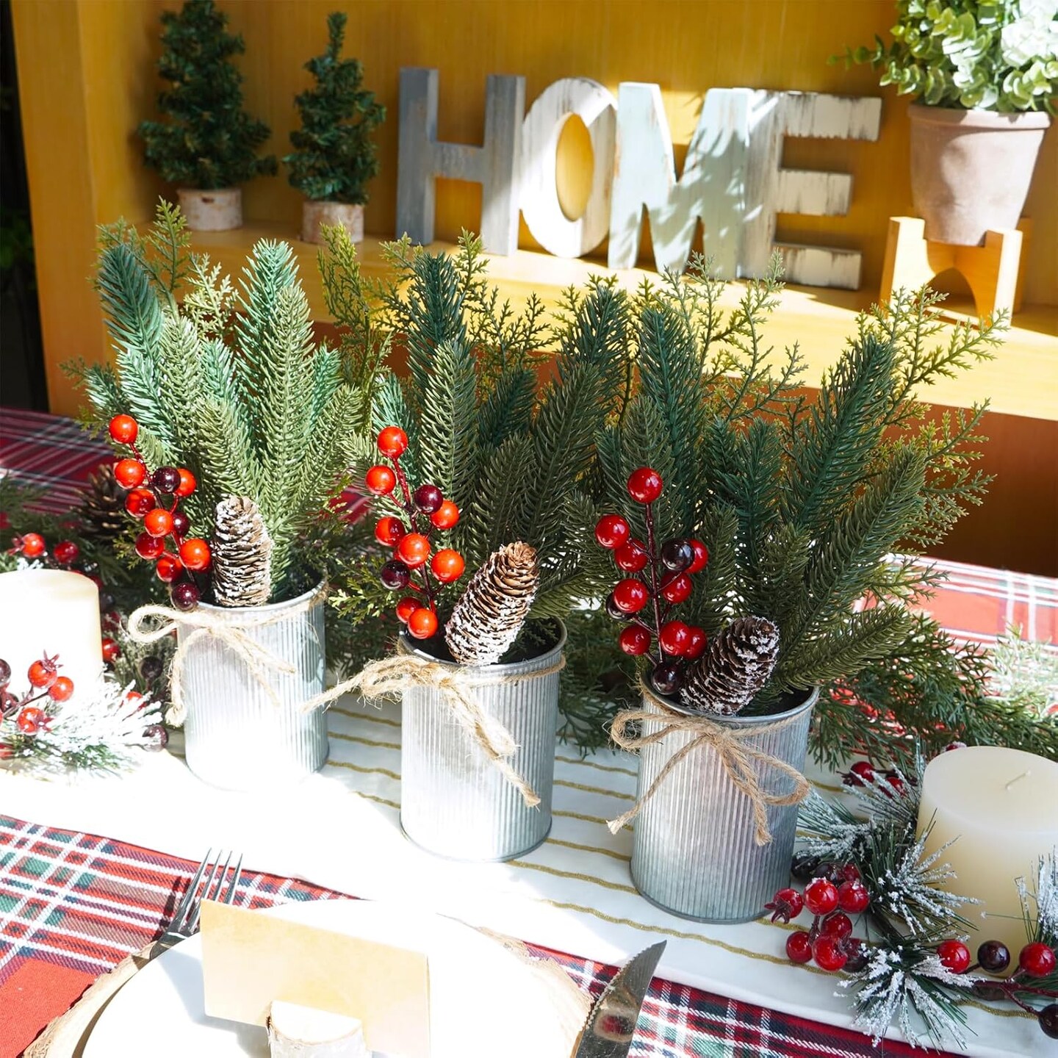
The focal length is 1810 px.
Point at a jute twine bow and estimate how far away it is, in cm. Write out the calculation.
Pixel: (453, 699)
Endpoints: (368, 665), (538, 793)
Size in pixels = √((538 - 368)² + (793 - 665)²) = 213 px
Actual size ≈ 11.6 cm
Distance = focal length · actual size / size in pixels = 1810 · 11.6 / 213 = 98.6 cm
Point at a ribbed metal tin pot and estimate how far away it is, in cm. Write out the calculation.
Pixel: (466, 774)
Endpoints: (449, 857), (563, 627)
Size in pixels = √((563 - 449)² + (857 - 627)²) = 257 px
Actual size ≈ 14.6 cm
Distance = focal length · actual size / size in pixels = 1810 · 14.6 / 257 = 102.8 cm
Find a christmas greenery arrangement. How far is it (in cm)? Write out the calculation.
Pixel: (483, 451)
Endpoints: (476, 242), (476, 663)
Size in pixels = 663 - 242 = 421 px
Actual size ≈ 23.7 cm
Distance = focal length · actual size / size in pixels = 1810 · 23.7 / 421 = 101.9 cm
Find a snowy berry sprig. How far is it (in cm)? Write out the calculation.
Pixel: (652, 587)
Endpoints: (632, 471), (671, 693)
Size in pixels = √((671 - 632)² + (693 - 471)²) = 225 px
Actual size ≈ 11.8 cm
Distance = focal length · actual size / size in pixels = 1810 · 11.8 / 225 = 94.9 cm
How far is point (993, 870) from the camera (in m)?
0.959
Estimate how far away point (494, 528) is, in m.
1.010
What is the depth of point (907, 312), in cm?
103.0
